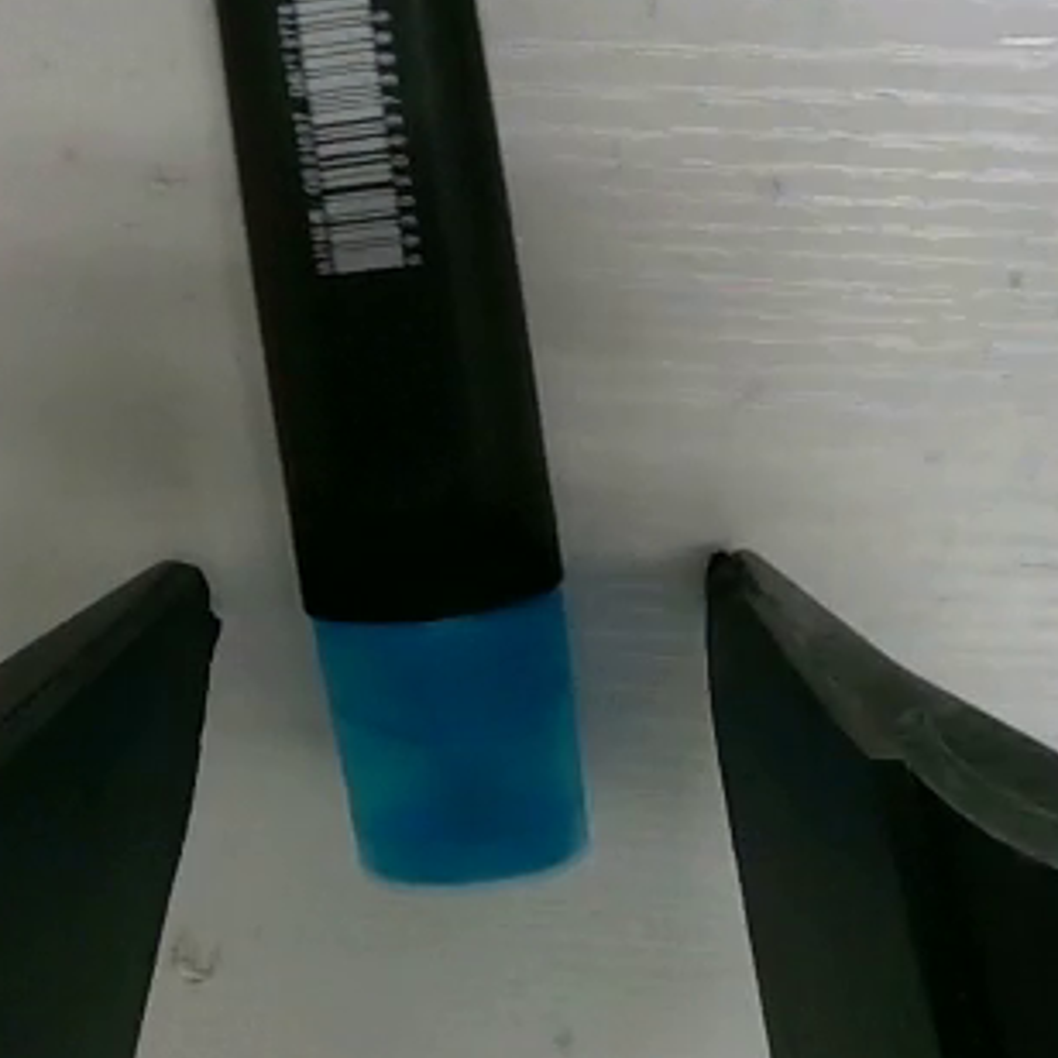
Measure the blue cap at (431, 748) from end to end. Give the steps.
Physical size ≈ 2.5 cm
Edge pixels: (343, 760), (574, 729)
Size in the image = √((574 - 343)² + (760 - 729)²) = 233 px
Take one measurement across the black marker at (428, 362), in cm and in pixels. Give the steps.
Physical size ≈ 2.6 cm
Edge pixels: (269, 386), (527, 348)
Size in the image = √((527 - 269)² + (386 - 348)²) = 261 px
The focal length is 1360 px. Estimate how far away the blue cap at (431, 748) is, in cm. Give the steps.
Distance from the camera = focal length × physical size / size in the image = 1360 × 2.5 / 233 = 14.6 cm
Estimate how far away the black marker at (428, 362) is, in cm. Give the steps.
Distance from the camera = focal length × physical size / size in the image = 1360 × 2.6 / 261 = 13.5 cm
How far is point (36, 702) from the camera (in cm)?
10.0
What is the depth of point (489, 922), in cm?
16.6
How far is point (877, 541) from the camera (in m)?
0.150
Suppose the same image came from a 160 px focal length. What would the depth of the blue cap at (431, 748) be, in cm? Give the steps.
Distance from the camera = focal length × physical size / size in the image = 160 × 2.5 / 233 = 1.7 cm
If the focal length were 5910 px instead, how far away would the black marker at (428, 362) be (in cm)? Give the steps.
Distance from the camera = focal length × physical size / size in the image = 5910 × 2.6 / 261 = 58.9 cm
